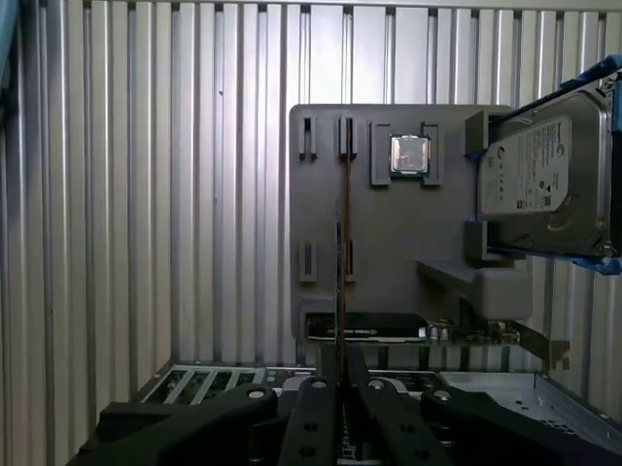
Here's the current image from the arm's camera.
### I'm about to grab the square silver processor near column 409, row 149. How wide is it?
About 33 mm across.

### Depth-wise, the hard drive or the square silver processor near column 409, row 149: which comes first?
The hard drive is the nearer one.

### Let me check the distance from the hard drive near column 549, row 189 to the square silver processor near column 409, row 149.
About 120 mm.

